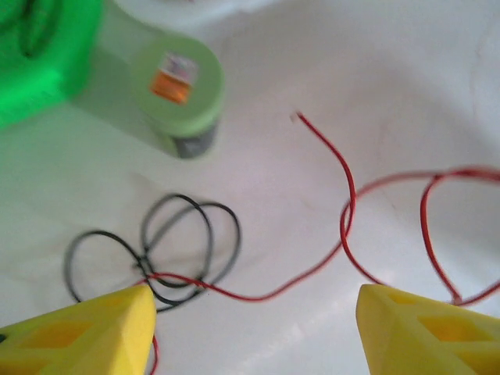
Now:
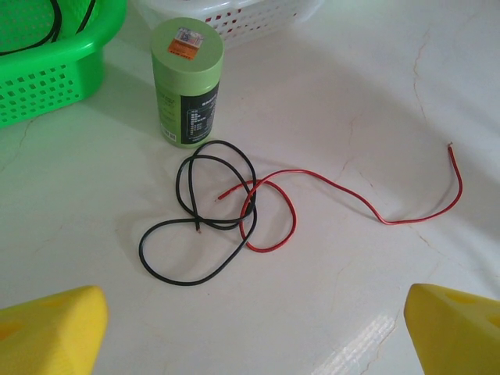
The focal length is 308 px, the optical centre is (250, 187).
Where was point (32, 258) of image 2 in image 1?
[26, 283]
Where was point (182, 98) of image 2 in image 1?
[173, 139]
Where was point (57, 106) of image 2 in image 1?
[37, 112]
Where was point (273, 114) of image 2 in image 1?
[291, 116]
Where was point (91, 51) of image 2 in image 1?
[56, 80]
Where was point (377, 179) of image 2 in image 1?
[402, 200]
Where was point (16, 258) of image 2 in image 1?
[9, 283]
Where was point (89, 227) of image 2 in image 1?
[82, 252]
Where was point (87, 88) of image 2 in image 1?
[68, 92]
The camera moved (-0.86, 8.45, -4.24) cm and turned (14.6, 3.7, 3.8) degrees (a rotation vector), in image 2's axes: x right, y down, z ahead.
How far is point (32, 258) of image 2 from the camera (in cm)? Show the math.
Match in image 1: (26, 283)
Lens distortion: small
Corrected for the turn = (26, 283) rotated by (-14.6, -3.7, -3.8) degrees = (-29, 407)
Parallax in y = 407 − 258 = 149 px
Pixels from centre = 407 − 187 = 220 px
Depth = (focal length × move down − pixels from centre × move ahead) ÷ parallax = (308 × 8.45 − 220 × (-4.24)) ÷ 149 = (2602.6 − (-932.8)) ÷ 149 = 3535.4 ÷ 149 = 23.7 cm
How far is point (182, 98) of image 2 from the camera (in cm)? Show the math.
Match in image 1: (173, 139)
Lens distortion: small
Corrected for the turn = (173, 139) rotated by (-14.6, -3.7, -3.8) degrees = (151, 224)
Parallax in y = 224 − 98 = 126 px
Pixels from centre = 224 − 187 = 37 px
Depth = (focal length × move down − pixels from centre × move ahead) ÷ parallax = (308 × 8.45 − 37 × (-4.24)) ÷ 126 = (2602.6 − (-156.88)) ÷ 126 = 2759.48 ÷ 126 = 21.9 cm
